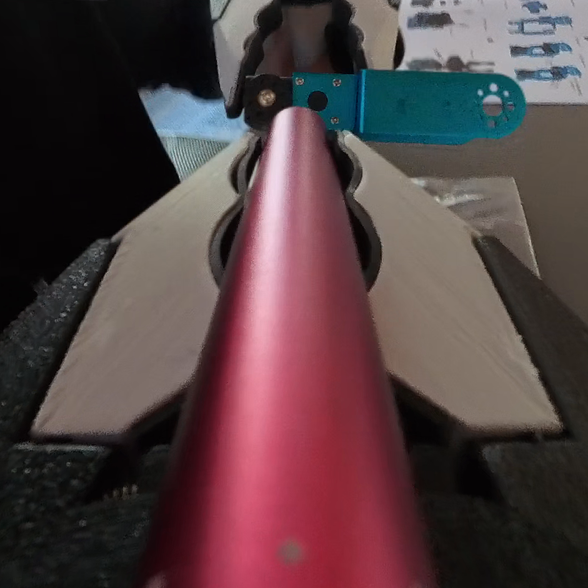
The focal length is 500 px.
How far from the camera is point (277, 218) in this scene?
0.265 ft

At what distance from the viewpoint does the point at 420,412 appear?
7.0 cm

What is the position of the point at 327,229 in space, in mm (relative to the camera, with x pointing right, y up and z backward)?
(5, 11, -79)

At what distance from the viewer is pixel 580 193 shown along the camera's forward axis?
32.3 cm

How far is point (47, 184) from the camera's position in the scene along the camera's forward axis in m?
0.323

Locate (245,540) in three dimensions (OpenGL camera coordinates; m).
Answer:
(-0.004, -0.019, -0.047)

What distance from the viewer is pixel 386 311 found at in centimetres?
8.1

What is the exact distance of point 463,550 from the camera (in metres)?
0.055

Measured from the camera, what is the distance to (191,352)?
0.076 metres

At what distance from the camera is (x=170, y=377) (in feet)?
0.242

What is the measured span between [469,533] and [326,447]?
17 millimetres

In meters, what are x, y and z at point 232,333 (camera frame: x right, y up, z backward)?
(-0.008, -0.004, -0.063)

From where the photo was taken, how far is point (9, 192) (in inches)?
11.86
